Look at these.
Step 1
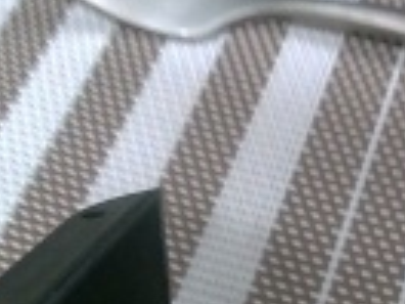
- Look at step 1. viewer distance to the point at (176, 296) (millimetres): 112
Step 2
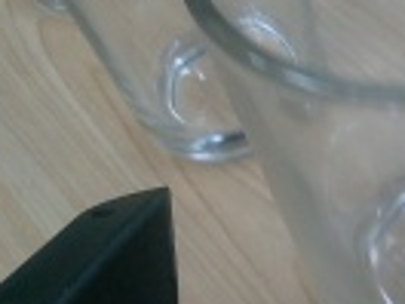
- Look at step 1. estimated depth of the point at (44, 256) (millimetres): 78
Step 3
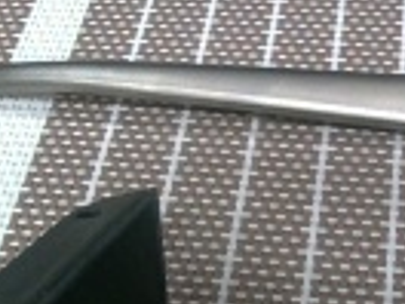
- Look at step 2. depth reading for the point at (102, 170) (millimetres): 222
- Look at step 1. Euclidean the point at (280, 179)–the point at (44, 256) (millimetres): 52
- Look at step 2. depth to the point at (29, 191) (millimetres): 225
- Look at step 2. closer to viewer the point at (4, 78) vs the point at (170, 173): point at (170, 173)
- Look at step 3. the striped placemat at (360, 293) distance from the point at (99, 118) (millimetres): 57
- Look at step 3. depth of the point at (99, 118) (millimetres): 127
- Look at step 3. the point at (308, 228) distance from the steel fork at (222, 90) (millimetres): 29
